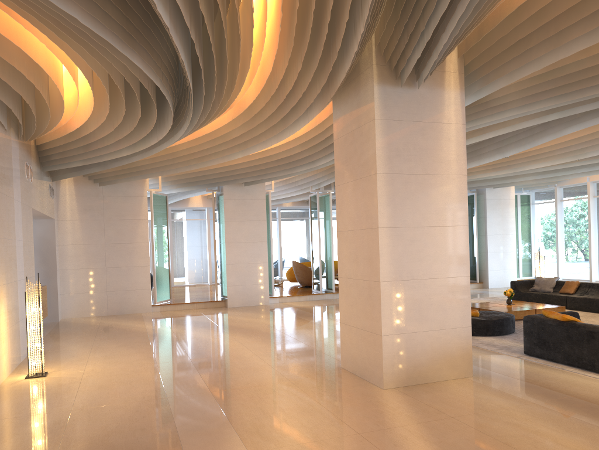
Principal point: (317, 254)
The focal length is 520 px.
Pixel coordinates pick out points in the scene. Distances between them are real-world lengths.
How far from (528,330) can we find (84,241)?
11424 millimetres

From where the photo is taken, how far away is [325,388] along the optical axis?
6.14m

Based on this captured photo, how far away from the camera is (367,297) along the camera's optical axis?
634cm

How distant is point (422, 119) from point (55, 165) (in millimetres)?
8392

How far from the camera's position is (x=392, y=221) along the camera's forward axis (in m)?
6.05

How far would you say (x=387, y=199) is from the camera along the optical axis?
603 centimetres

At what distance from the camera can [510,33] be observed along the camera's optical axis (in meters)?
5.51

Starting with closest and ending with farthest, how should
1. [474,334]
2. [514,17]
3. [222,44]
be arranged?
[514,17] < [222,44] < [474,334]

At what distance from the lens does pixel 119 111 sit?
27.1 ft

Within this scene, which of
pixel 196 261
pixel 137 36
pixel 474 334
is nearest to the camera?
pixel 137 36

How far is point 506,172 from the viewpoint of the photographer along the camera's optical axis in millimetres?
14220

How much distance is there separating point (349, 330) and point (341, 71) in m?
3.24

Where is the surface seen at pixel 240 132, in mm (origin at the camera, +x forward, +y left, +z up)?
(9392, 1400, 2210)

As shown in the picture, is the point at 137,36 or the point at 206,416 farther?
the point at 206,416

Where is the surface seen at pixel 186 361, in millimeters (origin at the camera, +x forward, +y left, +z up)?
(7896, 1997, -1623)

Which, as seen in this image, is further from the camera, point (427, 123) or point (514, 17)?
point (427, 123)

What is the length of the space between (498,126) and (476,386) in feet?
16.0

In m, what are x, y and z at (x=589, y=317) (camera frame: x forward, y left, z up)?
(10.82, -5.67, -1.30)

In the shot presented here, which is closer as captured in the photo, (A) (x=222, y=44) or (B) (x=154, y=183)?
(A) (x=222, y=44)

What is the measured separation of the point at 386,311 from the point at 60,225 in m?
10.9

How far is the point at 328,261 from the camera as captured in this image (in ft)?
54.9

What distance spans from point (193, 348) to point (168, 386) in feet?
8.17

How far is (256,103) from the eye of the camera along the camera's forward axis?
27.0ft
